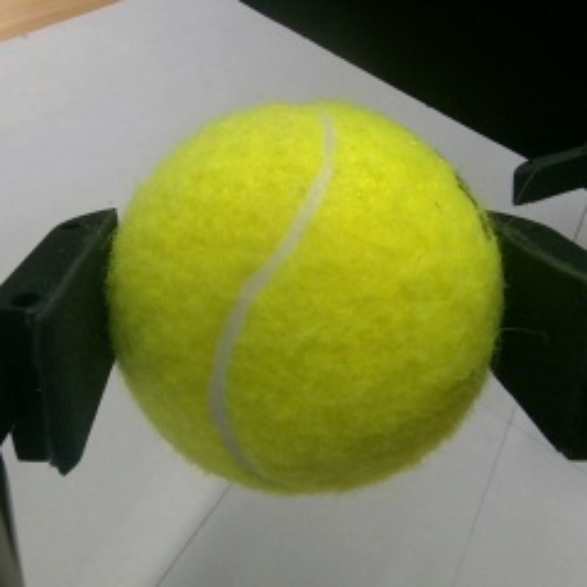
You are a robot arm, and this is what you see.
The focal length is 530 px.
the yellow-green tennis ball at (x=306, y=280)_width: 64 mm.
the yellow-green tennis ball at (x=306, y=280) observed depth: 74 mm.
